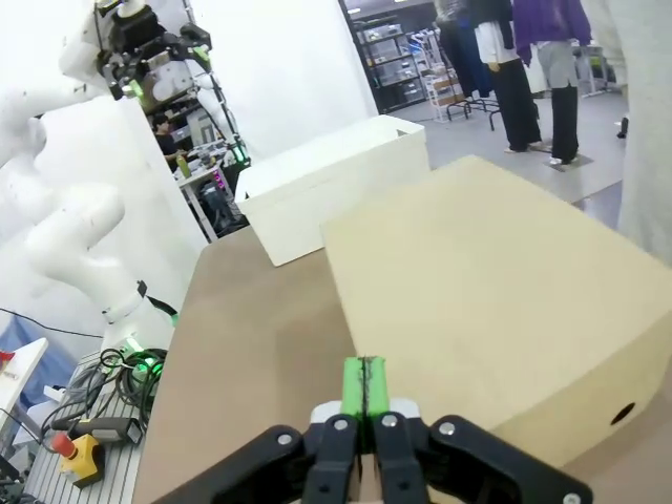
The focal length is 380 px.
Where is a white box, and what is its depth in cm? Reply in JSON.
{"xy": [290, 193], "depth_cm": 61.9}
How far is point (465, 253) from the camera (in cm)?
27.3
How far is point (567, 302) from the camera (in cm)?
18.8
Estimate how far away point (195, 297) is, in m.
0.711
